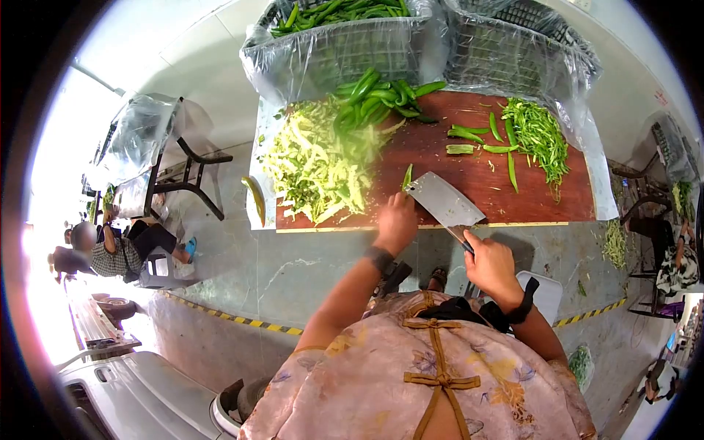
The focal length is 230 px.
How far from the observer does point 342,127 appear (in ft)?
1.733

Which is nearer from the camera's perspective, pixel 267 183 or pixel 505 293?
pixel 505 293

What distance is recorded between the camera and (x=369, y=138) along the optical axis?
51.9cm

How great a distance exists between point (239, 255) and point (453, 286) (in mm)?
1330

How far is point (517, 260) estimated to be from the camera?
43.75 inches

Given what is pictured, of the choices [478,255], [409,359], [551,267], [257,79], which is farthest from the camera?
[551,267]

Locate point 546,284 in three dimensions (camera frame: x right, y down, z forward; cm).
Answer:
(71.5, 21.2, 70.2)

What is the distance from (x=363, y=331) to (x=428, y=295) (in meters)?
0.165

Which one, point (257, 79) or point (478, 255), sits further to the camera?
point (257, 79)

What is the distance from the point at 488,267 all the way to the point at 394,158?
1.112 feet

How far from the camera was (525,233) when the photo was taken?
1143 mm

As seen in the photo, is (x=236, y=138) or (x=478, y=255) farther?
(x=236, y=138)

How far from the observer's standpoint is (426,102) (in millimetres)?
527

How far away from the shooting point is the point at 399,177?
524 millimetres

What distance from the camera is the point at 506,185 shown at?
498mm

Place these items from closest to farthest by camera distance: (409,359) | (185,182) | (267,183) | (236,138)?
(409,359)
(267,183)
(185,182)
(236,138)

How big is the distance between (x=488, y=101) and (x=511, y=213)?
33.9 centimetres

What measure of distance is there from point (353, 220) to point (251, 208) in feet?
1.014

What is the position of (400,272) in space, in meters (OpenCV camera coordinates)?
(0.054, 0.077, 0.431)

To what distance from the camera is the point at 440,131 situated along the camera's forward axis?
52.1 cm

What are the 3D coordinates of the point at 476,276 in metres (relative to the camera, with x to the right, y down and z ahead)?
(0.170, 0.071, 0.338)

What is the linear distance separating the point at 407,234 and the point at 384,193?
0.436 feet

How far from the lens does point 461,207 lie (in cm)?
44.8
